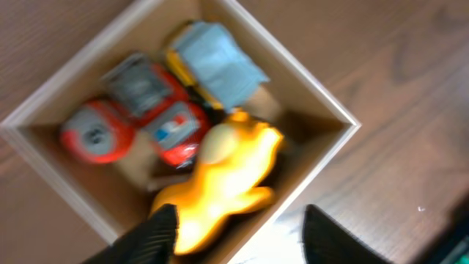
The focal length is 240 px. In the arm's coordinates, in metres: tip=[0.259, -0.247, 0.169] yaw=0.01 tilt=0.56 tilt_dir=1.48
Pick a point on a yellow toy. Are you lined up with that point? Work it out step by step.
Yellow toy: pixel (220, 193)
Where the gripper would land: (226, 186)
Error right in the picture ≈ -0.005 m
Error up in the picture ≈ -0.006 m
Picture right, in the arm's axes = (cos(yaw), sin(yaw)) = (cos(0.01), sin(0.01)) = (1.000, 0.010)
Picture up, in the arm's axes = (-sin(yaw), cos(yaw)) = (-0.010, 1.000)
Move = error right × picture right + error up × picture up = -0.005 × (1.000, 0.010) + (-0.006) × (-0.010, 1.000) = (-0.005, -0.006) m
New position = tip + move = (0.259, -0.247) + (-0.005, -0.006) = (0.254, -0.253) m
Length of the move = √((-0.005)² + (-0.006)²) = 0.008 m
Lined up (within 0.02 m)? 0.008 < 0.02, so yes
